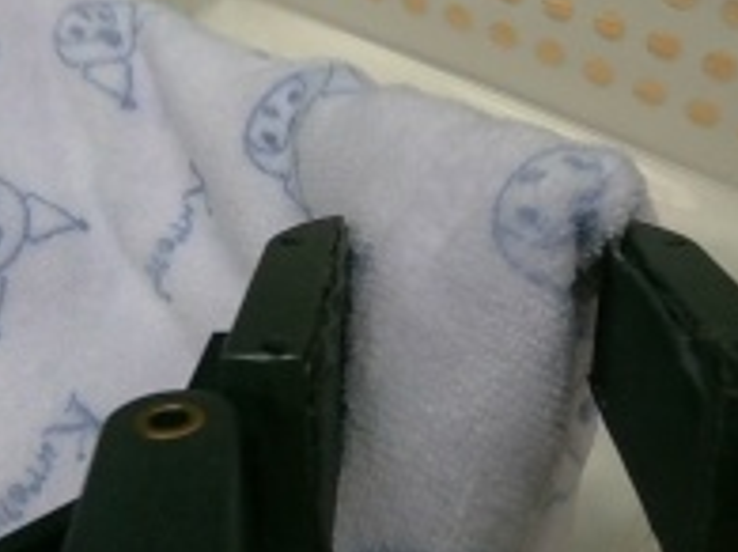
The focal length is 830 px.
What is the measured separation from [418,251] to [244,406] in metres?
0.031

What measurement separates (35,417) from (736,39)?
0.558 ft

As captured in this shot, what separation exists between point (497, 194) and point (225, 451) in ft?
0.143

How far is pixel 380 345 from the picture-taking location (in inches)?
3.70

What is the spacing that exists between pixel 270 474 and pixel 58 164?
0.329 ft

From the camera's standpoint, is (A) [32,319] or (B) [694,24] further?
(B) [694,24]

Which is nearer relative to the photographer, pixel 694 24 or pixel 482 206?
pixel 482 206

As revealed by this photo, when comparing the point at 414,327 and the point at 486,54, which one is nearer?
the point at 414,327

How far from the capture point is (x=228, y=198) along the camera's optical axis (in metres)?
0.133

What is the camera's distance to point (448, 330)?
0.298ft

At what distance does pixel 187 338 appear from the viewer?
137 millimetres

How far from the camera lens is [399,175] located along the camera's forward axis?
0.326 feet

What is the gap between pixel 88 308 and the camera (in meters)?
0.141

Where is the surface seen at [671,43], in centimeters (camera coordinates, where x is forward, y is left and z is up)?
(20.0, -7.6, 5.8)

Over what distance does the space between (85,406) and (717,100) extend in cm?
16.4

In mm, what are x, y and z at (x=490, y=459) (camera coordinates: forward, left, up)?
(88, -13, -19)

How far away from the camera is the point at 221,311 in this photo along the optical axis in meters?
0.135

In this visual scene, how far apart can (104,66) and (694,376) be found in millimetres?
124

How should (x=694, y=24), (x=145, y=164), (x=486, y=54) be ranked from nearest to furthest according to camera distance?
1. (x=145, y=164)
2. (x=694, y=24)
3. (x=486, y=54)

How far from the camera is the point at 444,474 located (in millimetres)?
89

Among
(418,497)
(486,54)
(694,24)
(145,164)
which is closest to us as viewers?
(418,497)

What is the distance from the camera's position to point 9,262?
14.1 centimetres

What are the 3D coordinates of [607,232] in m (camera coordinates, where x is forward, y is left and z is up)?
(0.092, -0.027, 0.005)
